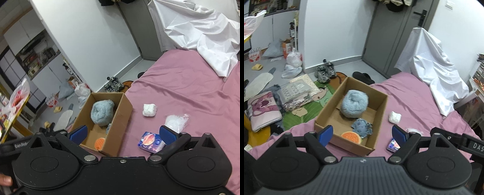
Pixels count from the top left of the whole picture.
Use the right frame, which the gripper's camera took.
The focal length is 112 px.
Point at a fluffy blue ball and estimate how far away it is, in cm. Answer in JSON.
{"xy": [354, 103], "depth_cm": 32.4}
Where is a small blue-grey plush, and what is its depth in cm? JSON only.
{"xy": [362, 127], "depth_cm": 32.5}
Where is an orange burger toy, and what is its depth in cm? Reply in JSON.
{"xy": [351, 136], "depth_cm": 29.2}
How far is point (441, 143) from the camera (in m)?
0.07
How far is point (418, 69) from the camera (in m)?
0.66
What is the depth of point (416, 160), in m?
0.05
